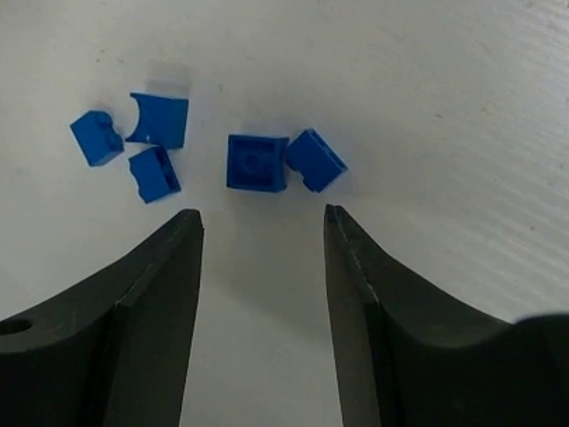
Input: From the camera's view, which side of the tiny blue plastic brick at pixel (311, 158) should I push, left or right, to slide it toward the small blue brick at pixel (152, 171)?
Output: Right.
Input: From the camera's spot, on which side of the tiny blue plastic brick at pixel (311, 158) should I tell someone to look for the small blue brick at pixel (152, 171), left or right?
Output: Left.
